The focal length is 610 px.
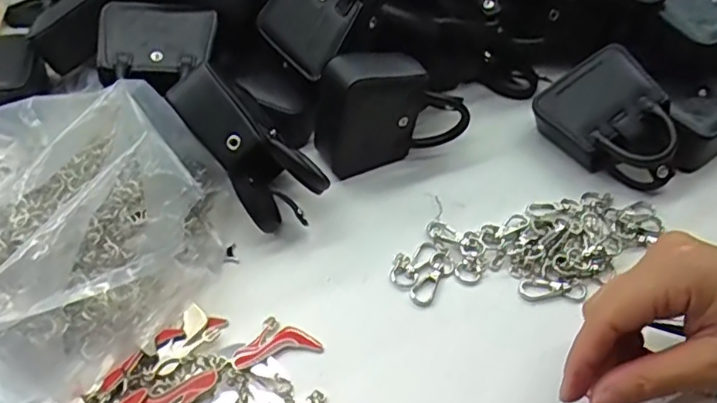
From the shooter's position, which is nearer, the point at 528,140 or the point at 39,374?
the point at 39,374

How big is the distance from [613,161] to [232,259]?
26.4 cm

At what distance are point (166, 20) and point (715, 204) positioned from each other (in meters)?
0.403

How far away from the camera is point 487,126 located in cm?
45.8

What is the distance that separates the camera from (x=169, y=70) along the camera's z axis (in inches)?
15.41

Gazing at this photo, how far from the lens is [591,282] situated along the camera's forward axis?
37.0 centimetres

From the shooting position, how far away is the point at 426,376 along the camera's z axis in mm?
322

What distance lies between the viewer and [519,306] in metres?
0.358

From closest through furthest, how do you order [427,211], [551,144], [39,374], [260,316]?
[39,374] → [260,316] → [427,211] → [551,144]

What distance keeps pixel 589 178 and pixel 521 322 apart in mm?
148

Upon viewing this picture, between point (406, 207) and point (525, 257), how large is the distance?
8.4 centimetres

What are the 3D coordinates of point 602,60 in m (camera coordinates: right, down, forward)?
(0.174, -0.100, 0.436)

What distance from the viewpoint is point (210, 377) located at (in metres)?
0.305

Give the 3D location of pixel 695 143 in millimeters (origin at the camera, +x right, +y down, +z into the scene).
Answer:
(239, -41, 434)

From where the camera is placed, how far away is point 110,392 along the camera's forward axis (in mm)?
297

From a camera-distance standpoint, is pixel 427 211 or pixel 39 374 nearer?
pixel 39 374

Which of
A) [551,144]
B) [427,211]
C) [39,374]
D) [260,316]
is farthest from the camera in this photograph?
[551,144]

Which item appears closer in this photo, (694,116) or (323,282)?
(323,282)

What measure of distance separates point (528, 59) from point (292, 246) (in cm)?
27.7

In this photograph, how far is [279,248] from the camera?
371mm

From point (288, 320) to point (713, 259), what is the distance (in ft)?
0.687

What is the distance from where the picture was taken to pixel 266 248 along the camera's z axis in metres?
0.371

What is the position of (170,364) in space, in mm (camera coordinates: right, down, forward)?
(-95, 82, 310)
